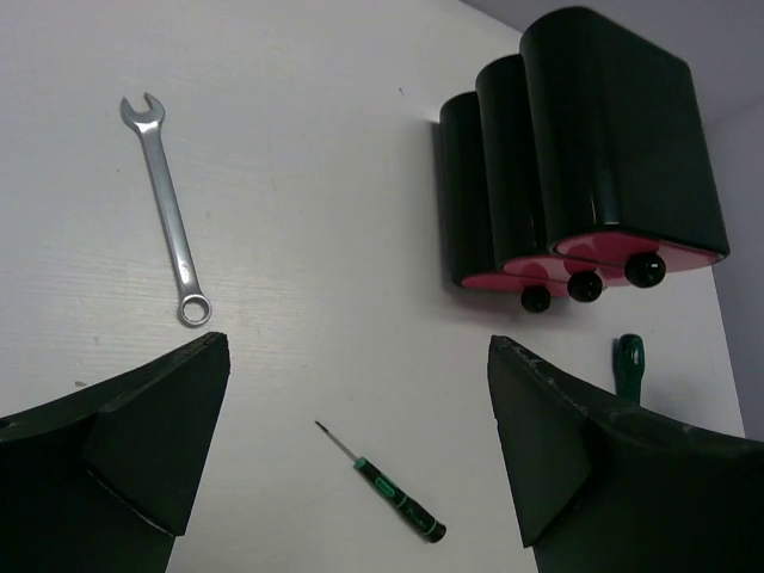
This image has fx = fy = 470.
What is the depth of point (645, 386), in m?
0.595
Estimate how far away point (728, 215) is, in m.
0.787
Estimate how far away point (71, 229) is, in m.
0.325
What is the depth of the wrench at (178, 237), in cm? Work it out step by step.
True size ≈ 17.3 cm
Opposite edges: (143, 112), (203, 324)
Size in the image = √((203 − 143)² + (324 − 112)²) = 220 px
Depth = focal length × true size ÷ size in the image = 470 × 17.3 ÷ 220 = 37.0 cm
